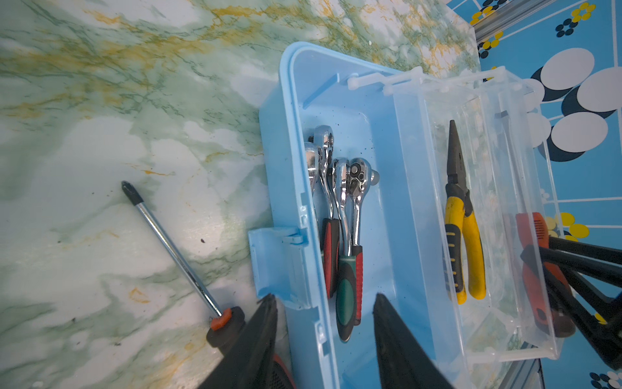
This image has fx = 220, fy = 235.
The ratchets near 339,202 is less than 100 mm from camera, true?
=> no
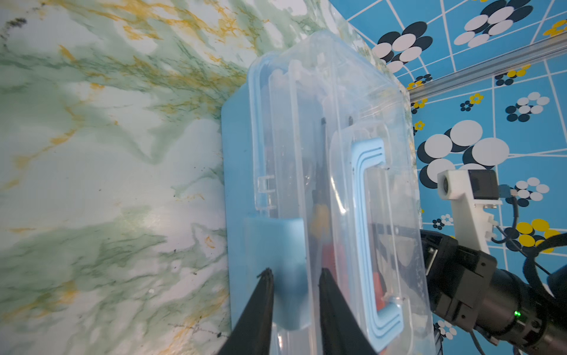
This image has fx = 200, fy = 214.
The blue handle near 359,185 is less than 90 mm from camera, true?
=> no
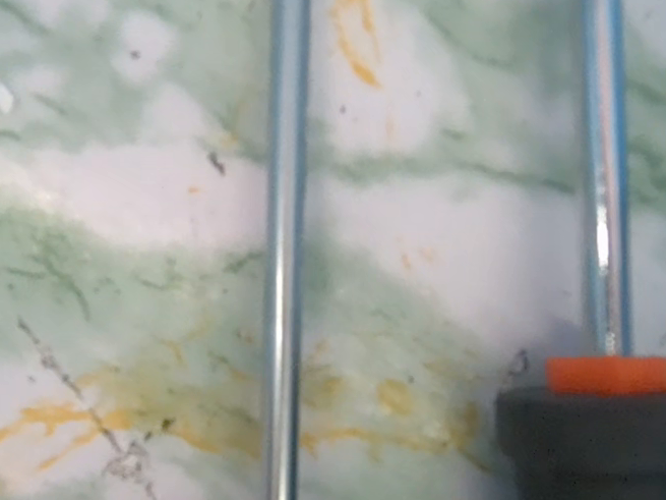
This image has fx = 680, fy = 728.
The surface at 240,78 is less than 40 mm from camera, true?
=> no
